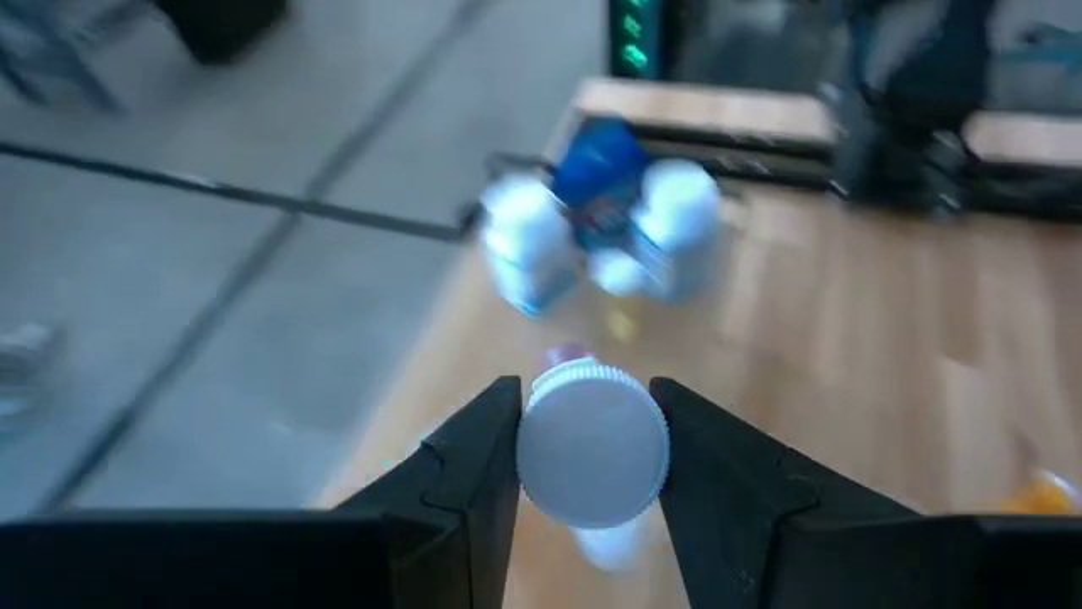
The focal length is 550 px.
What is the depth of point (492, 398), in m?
0.093
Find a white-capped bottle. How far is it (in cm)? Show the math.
Pixel: (528, 242)
Edge pixels: (488, 255), (571, 232)
Span in pixels = √((571 − 488)² + (255 − 232)²) = 86 px
Real span ≈ 5.7 cm
Distance = focal length × real span / span in pixels = 550 × 5.7 / 86 = 36.5 cm
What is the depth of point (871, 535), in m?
0.045
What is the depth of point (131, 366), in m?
1.684
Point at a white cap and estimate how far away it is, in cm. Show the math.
Pixel: (592, 454)
Edge pixels: (567, 522), (620, 371)
Span in pixels = √((620 − 567)² + (522 − 371)²) = 160 px
Real span ≈ 2.6 cm
Distance = focal length × real span / span in pixels = 550 × 2.6 / 160 = 8.9 cm
